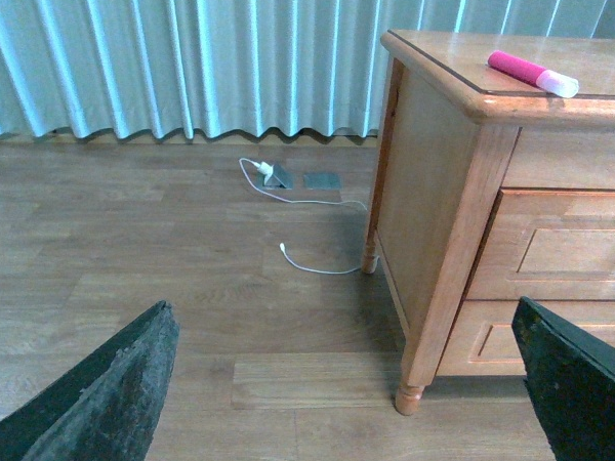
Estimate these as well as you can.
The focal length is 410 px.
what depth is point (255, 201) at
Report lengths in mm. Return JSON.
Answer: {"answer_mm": 1241}
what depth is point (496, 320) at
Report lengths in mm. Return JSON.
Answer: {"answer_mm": 525}
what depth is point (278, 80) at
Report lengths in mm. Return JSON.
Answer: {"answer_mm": 1541}
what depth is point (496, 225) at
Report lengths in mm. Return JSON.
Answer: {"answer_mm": 436}
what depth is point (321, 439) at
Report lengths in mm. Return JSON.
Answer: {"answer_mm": 620}
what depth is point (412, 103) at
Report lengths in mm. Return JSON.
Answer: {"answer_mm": 602}
